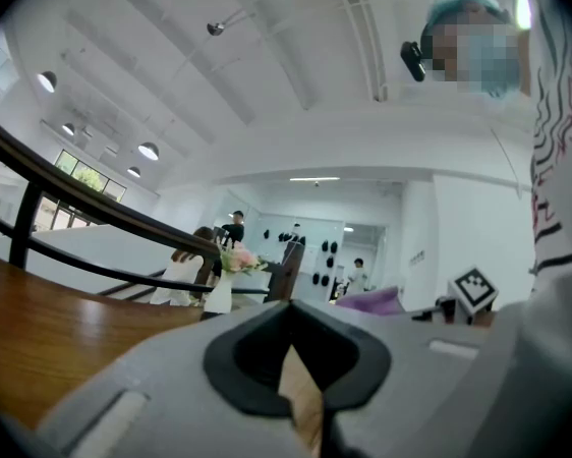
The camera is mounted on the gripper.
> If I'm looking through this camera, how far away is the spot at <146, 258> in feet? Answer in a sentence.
The depth of the spot at <146, 258> is 5.6 ft.
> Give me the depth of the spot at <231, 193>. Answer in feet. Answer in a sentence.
The distance between the lens and the spot at <231, 193> is 13.8 ft.
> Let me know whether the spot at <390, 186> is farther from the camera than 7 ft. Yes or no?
Yes
